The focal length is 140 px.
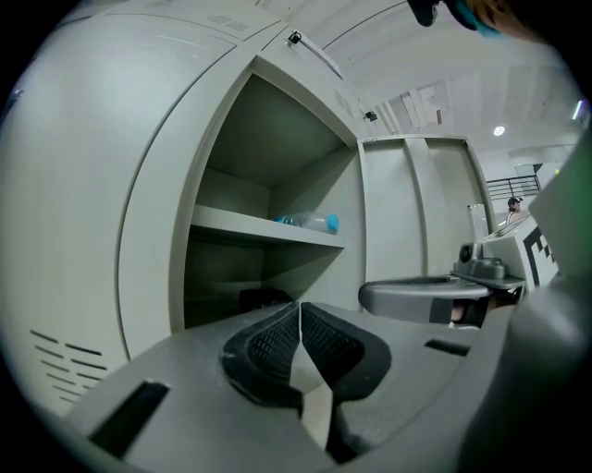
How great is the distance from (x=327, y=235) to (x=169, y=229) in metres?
0.215

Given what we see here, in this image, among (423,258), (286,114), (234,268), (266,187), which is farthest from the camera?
(266,187)

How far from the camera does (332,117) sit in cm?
20.5

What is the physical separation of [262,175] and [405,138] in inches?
16.91

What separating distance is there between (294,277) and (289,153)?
340 mm

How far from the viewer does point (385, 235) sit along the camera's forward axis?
0.219 m

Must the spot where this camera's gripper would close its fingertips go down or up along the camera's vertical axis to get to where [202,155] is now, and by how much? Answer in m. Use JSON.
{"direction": "up", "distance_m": 0.114}

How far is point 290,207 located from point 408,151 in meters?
0.342

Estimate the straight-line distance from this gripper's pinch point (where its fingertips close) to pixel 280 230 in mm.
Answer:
94

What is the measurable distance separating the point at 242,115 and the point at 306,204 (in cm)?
26.4

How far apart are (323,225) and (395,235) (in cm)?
13.4

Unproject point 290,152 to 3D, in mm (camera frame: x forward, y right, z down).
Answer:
(341, -16, -222)

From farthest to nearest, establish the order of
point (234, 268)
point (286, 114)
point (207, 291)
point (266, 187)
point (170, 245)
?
point (266, 187) > point (234, 268) > point (207, 291) > point (286, 114) > point (170, 245)

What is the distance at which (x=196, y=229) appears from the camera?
14.1 centimetres

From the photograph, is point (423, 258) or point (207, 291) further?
point (207, 291)

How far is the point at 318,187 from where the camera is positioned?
35.5cm

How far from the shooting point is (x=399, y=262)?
0.201 m

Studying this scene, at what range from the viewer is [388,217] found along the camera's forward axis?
220 mm

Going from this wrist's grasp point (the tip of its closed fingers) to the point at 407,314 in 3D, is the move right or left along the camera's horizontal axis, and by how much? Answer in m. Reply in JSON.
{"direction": "right", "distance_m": 0.079}

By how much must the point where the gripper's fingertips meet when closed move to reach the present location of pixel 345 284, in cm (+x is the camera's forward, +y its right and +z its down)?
(14.5, 8.7, 4.1)

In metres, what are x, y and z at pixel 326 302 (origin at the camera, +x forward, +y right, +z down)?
(0.284, 0.064, 0.146)

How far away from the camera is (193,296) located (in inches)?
14.09

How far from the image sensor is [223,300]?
0.411 metres

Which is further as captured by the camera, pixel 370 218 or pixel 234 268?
pixel 234 268

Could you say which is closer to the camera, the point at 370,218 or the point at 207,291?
the point at 370,218

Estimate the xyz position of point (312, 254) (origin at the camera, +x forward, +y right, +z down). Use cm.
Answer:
(33.9, 3.8, 4.6)

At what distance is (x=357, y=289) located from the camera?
23.1 centimetres
